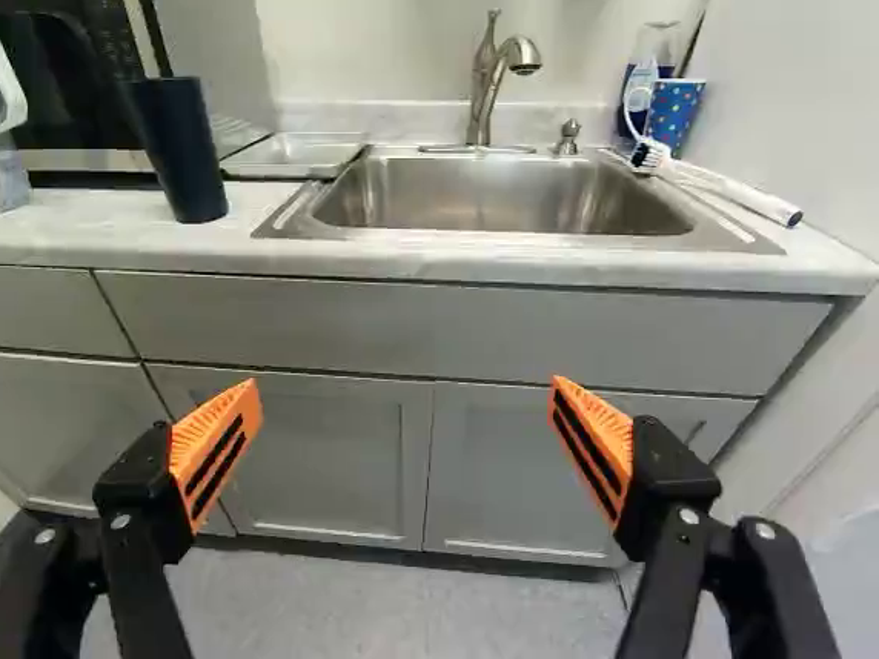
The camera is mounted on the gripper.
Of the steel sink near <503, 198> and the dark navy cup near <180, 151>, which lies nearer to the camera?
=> The dark navy cup is the nearer one.
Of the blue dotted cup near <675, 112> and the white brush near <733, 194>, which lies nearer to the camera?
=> The white brush is the nearer one.
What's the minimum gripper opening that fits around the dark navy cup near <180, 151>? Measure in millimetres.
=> About 76mm across.
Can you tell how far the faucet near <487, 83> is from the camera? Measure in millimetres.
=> I'd say 709mm.
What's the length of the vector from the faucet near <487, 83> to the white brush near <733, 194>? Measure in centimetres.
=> I'd say 45.7cm.
